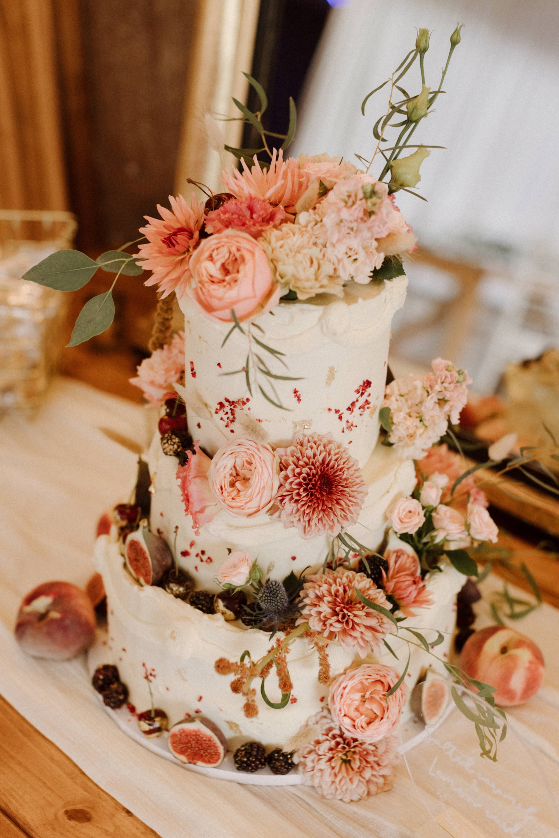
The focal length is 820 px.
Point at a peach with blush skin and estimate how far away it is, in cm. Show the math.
Pixel: (504, 663)
Edges: (469, 637), (537, 690)
Apparent size = √((537 − 469)² + (690 − 637)²) = 86 px
True size ≈ 7.3 cm
Distance = focal length × true size / apparent size = 820 × 7.3 / 86 = 69.6 cm
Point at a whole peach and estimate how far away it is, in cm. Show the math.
Pixel: (55, 621)
Edges: (22, 648), (87, 596)
Apparent size = √((87 − 22)² + (648 − 596)²) = 83 px
True size ≈ 7.1 cm
Distance = focal length × true size / apparent size = 820 × 7.1 / 83 = 70.1 cm
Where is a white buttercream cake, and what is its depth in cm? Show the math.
Pixel: (279, 551)
Edges: (199, 712), (353, 283)
Apparent size = √((353 − 199)² + (712 − 283)²) = 456 px
True size ≈ 32.1 cm
Distance = focal length × true size / apparent size = 820 × 32.1 / 456 = 57.7 cm
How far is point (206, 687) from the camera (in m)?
0.598
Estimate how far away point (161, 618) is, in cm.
59.3
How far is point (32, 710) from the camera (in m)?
0.653
